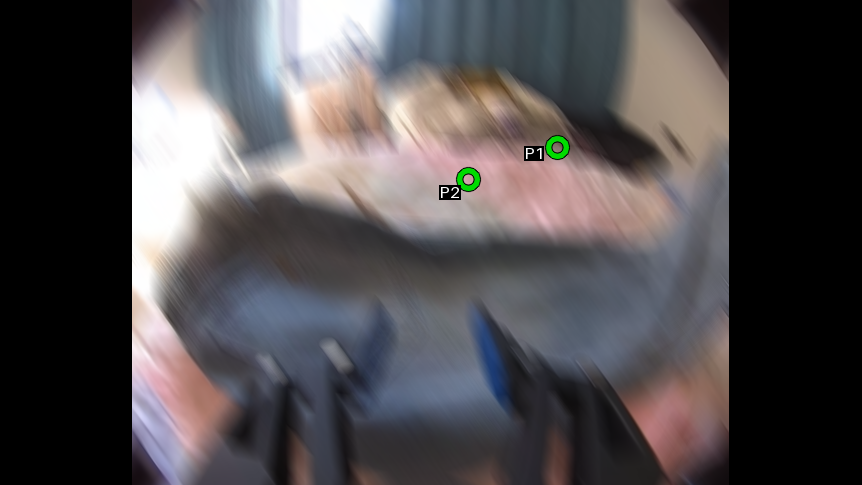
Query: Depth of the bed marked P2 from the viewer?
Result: Approx. 14.7 in.
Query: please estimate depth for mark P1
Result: Approx. 33.7 in.
